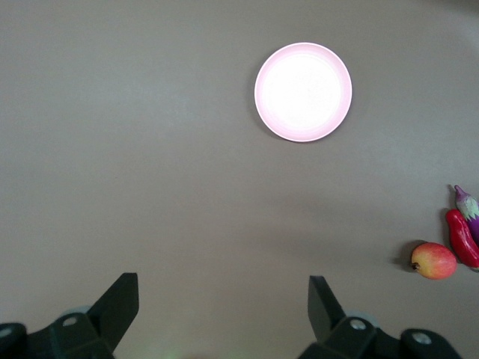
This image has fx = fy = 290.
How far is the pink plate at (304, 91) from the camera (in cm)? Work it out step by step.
Physical size ~ 20.2 cm
Opposite edges: (303, 43), (303, 142)
Apparent size = 142 - 43 = 99 px
Distance = focal length * physical size / apparent size = 290 * 20.2 / 99 = 59.2 cm
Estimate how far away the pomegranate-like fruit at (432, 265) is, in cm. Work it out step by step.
Physical size ~ 7.8 cm
Opposite edges: (428, 278), (440, 244)
Apparent size = sqrt((440 - 428)**2 + (278 - 244)**2) = 36 px
Distance = focal length * physical size / apparent size = 290 * 7.8 / 36 = 62.8 cm
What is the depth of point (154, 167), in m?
0.646
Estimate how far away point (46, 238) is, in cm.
67.1
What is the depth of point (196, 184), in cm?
64.8
